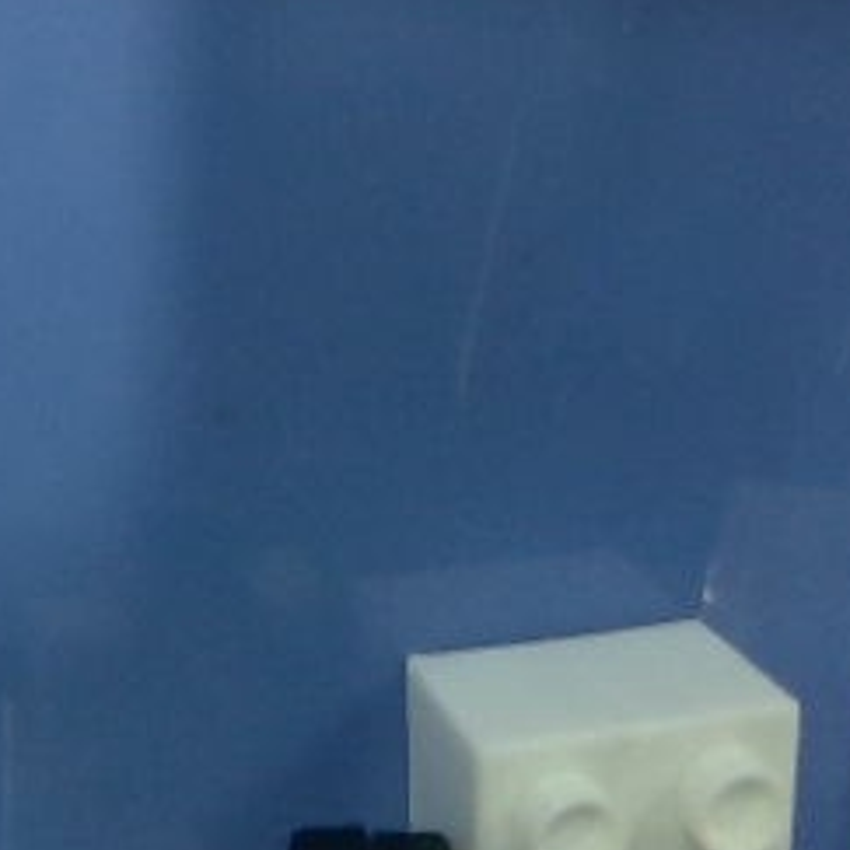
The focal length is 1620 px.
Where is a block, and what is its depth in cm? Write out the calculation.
Pixel: (606, 774)
Endpoints: (414, 822), (792, 822)
Apparent span = 792 - 414 = 378 px
Physical span ≈ 3.5 cm
Depth = focal length × physical span / apparent span = 1620 × 3.5 / 378 = 15.0 cm
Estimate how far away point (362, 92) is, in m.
0.15
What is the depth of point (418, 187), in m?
0.15
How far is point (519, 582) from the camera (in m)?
0.16
